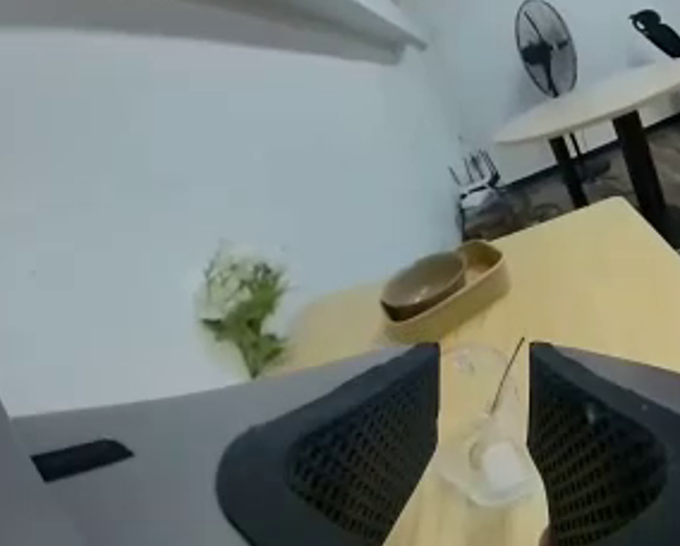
<question>Camera distance of point (x=530, y=216)? Reply in plain English.</question>
<answer>It's 6.4 feet away.</answer>
<question>Is point (x=504, y=310) less than 1.7 feet away from where the picture was taken? Return a boolean.</question>
<answer>True</answer>
<question>Which of the two, point (x=592, y=302) or point (x=269, y=298), is further from the camera? Reply in plain English.</question>
<answer>I think point (x=269, y=298).</answer>
<question>Depth comparison between point (x=372, y=75) and point (x=456, y=159): which is farther? Reply in plain English.</question>
<answer>It's point (x=456, y=159).</answer>
<question>How far back from the lens is point (x=539, y=108)? Reply in plain English.</question>
<answer>5.0 feet, roughly.</answer>
<question>In three-dimensional space, how far apart are point (x=456, y=159) and point (x=269, y=298)? Reply in plain English.</question>
<answer>Best guess: 7.3 feet.</answer>
<question>I need the actual distance from point (x=592, y=302) to point (x=372, y=75), not the on-screen one. Reply in plain English.</question>
<answer>Straight line: 5.0 feet.</answer>
